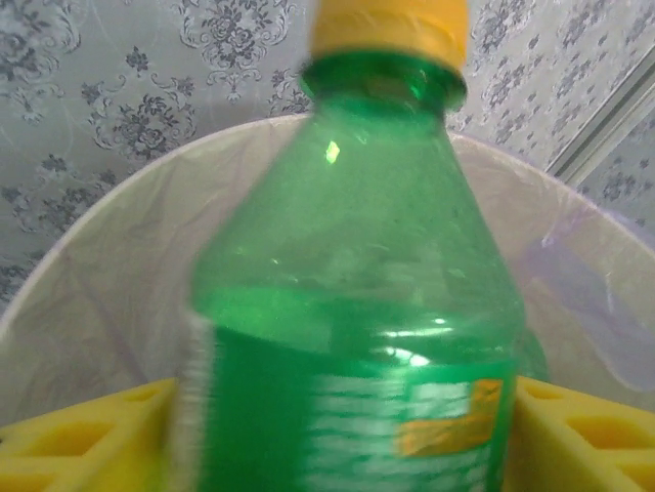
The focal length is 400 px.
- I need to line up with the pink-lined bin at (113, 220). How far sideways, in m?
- Left 0.079 m.
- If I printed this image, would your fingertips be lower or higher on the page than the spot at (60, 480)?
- Higher.
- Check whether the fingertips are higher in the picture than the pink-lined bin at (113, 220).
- No.
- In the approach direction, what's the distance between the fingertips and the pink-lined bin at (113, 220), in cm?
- 6.1 cm.
